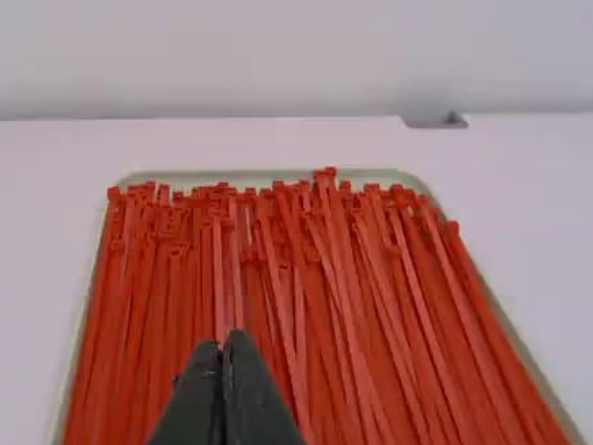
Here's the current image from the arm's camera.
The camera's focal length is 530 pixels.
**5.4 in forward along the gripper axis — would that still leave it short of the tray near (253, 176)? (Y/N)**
Y

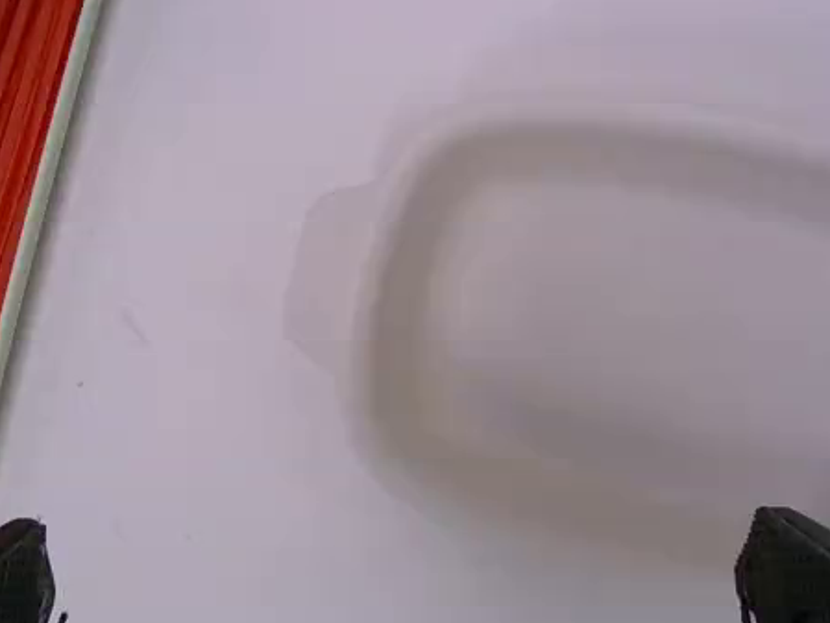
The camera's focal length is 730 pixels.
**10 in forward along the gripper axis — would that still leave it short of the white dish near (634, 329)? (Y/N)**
N

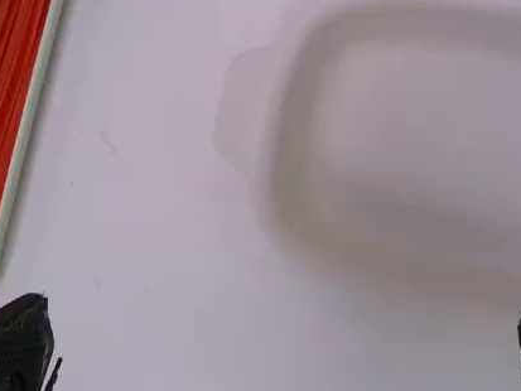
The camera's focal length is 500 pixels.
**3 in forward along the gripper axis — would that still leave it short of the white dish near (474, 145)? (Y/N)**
Y

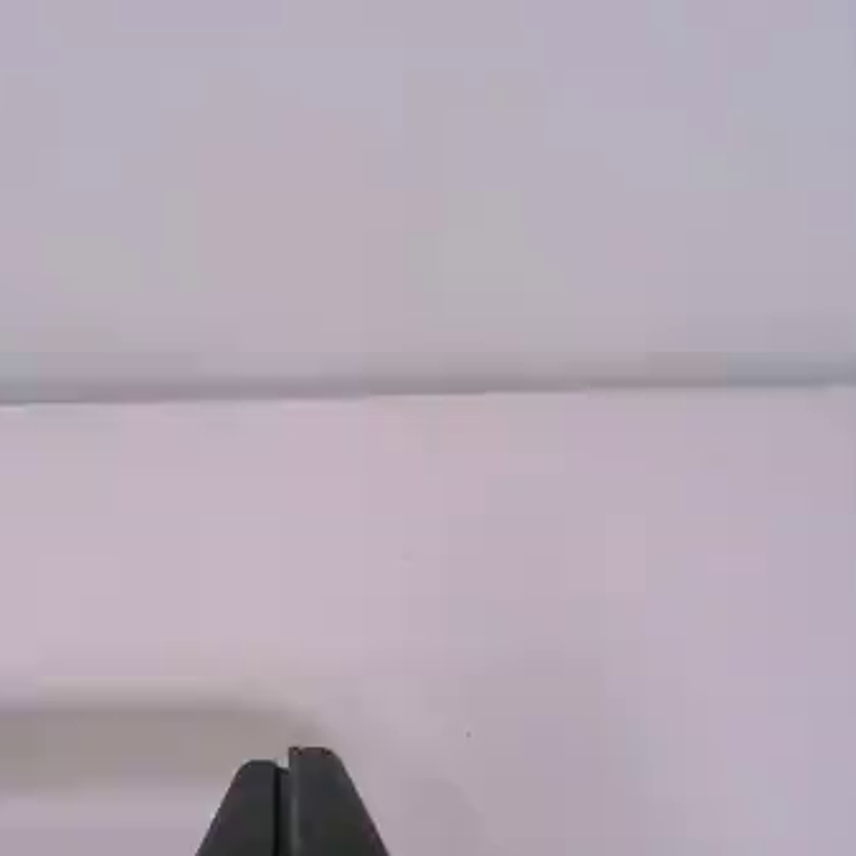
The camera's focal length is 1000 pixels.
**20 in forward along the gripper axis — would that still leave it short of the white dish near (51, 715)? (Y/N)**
N

